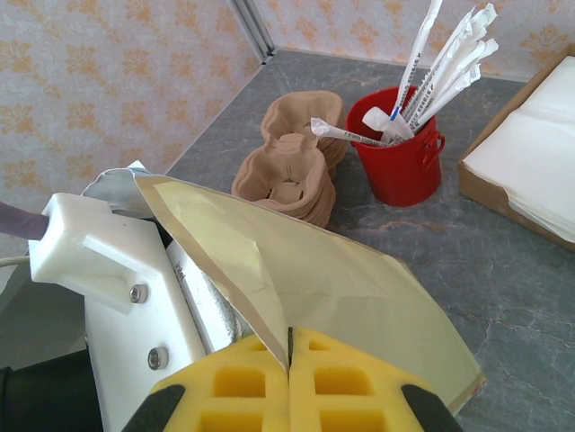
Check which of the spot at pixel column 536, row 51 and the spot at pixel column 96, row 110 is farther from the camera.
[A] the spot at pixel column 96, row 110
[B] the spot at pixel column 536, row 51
[A] the spot at pixel column 96, row 110
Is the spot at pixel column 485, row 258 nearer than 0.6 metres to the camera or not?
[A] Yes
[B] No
[A] Yes
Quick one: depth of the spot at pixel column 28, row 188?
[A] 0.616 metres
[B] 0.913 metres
[A] 0.616 metres
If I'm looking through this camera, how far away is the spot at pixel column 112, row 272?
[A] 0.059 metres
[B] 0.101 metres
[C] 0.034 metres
[B] 0.101 metres
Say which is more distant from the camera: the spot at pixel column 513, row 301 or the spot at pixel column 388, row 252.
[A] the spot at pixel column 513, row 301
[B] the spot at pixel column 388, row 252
[B] the spot at pixel column 388, row 252
